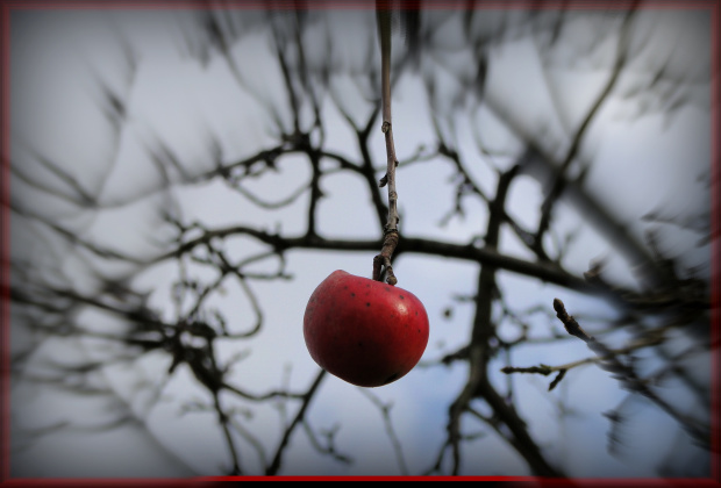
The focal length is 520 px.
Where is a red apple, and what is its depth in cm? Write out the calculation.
Pixel: (364, 329)
Opposite edges: (306, 308), (423, 350)
Span in the image = √((423 - 306)² + (350 - 308)²) = 124 px
Actual span ≈ 6.7 cm
Depth = focal length × actual span / span in the image = 520 × 6.7 / 124 = 28.1 cm
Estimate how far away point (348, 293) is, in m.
0.28
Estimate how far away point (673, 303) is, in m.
0.35
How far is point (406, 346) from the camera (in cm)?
28.1
